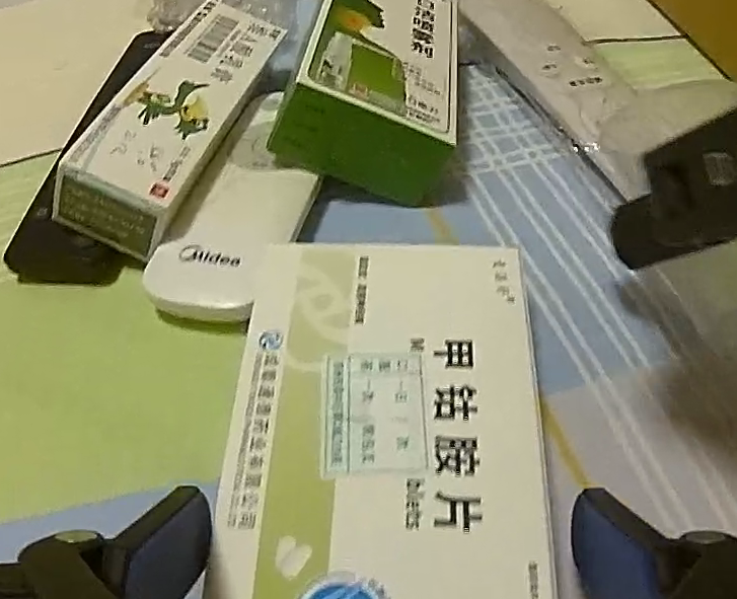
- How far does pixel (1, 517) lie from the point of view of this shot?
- Roughly 178 mm.
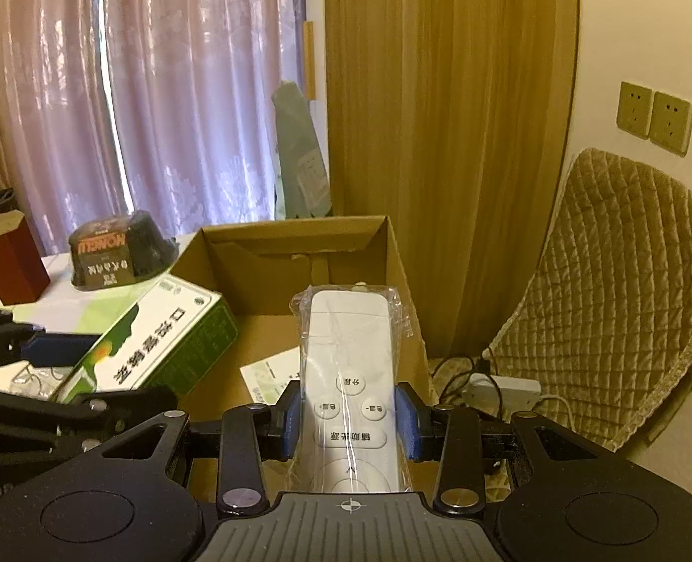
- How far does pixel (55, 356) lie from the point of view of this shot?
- Roughly 144 mm.
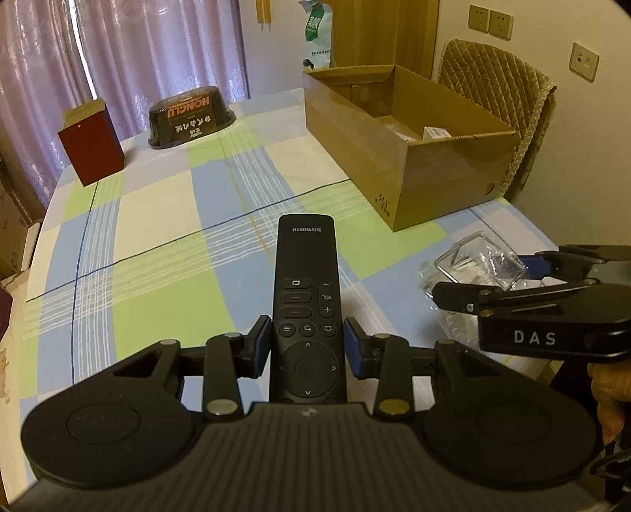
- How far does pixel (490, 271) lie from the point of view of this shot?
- Roughly 183 mm.
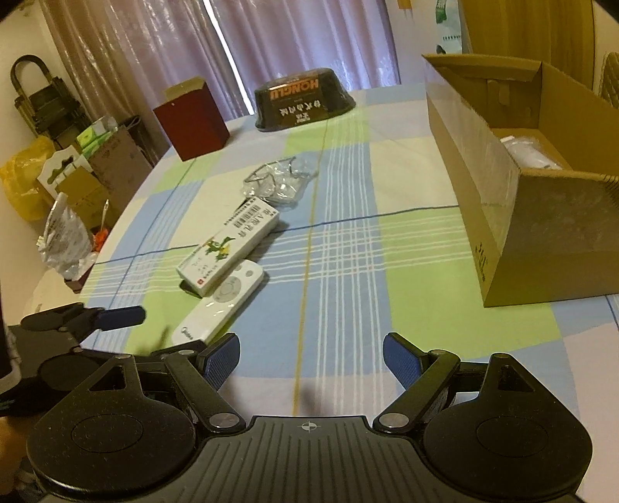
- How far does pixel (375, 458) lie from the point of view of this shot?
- Roughly 45 mm.
